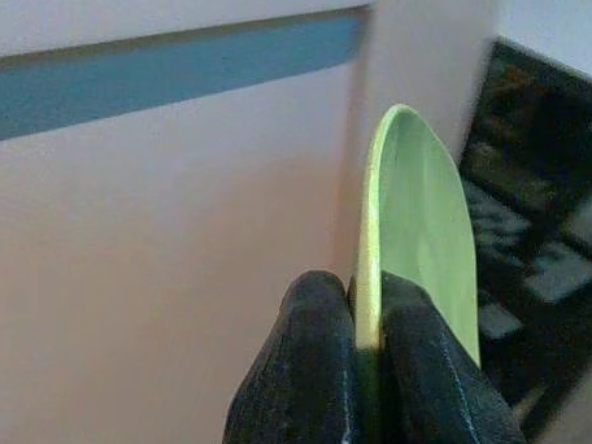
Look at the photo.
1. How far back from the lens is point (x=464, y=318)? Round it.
about 23 centimeters
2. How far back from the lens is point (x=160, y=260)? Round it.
about 34 centimeters
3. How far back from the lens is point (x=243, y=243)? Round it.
about 37 centimeters
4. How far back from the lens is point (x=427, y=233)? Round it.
about 20 centimeters
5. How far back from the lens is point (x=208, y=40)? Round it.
about 27 centimeters
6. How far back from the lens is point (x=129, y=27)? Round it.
about 24 centimeters
